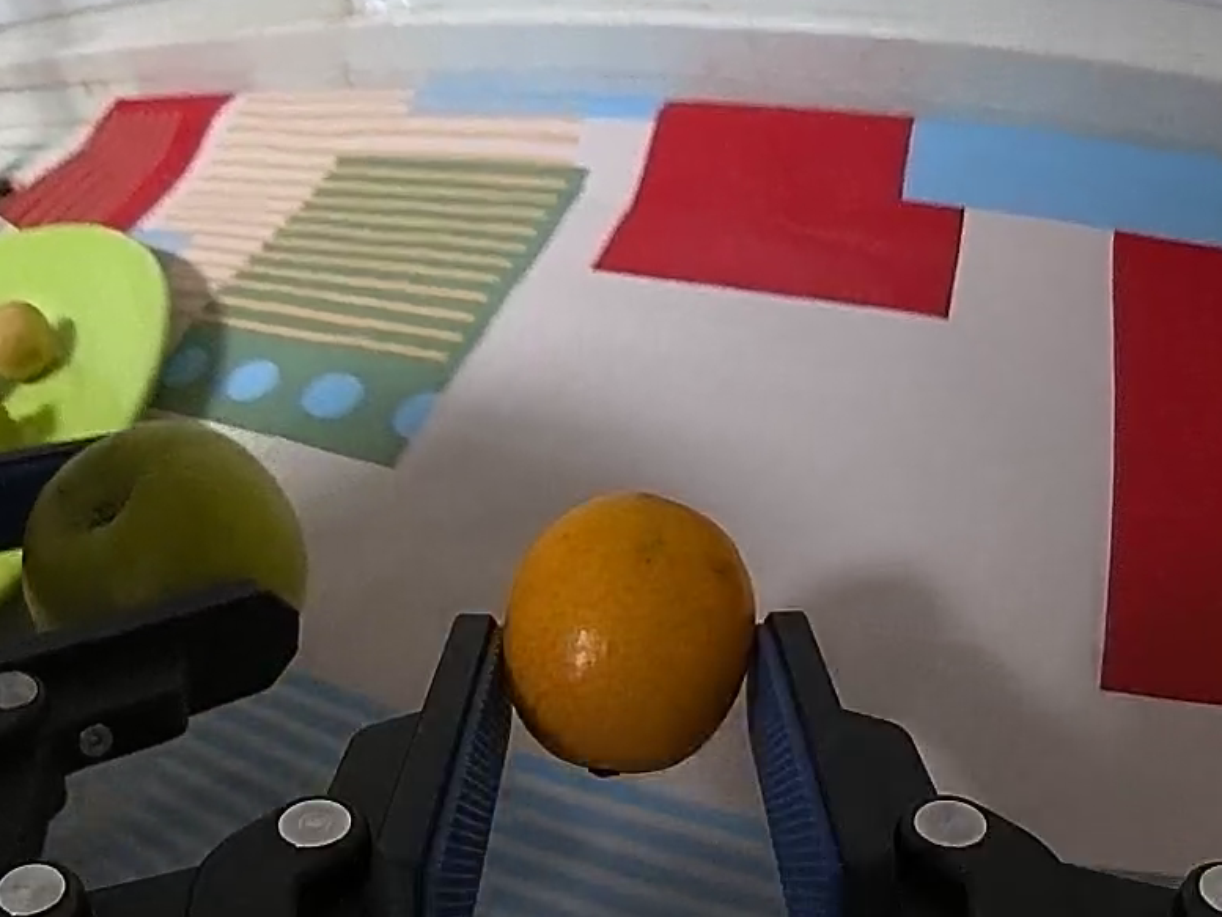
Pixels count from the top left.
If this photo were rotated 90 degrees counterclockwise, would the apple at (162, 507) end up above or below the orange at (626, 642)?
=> below
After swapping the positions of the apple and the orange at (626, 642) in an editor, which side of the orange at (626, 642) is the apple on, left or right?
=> right
